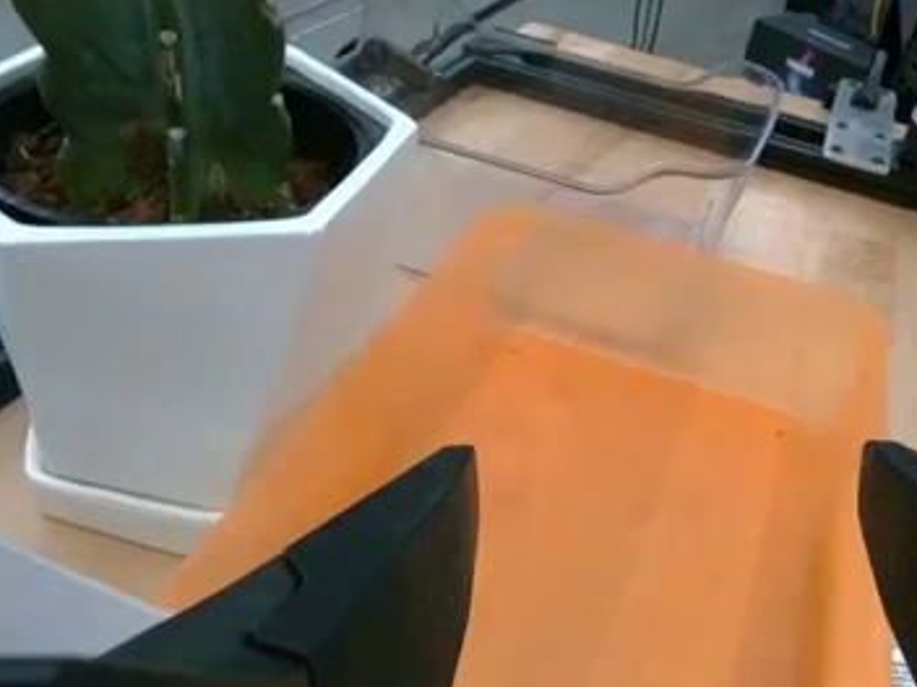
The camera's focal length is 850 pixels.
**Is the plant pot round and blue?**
No, the plant pot is white with angular sides.

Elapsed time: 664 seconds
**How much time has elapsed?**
664 seconds

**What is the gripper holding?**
Nothing that can be seen

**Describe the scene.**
A green cactus in a white angular pot stands on a light wooden surface beside an empty-looking orange tray. Clear plastic, a dark rail and some cables are visible behind them. Two dark gripper fingers reach in from the lower part of the view.

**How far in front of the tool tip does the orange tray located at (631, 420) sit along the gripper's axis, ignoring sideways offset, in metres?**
0.251 m

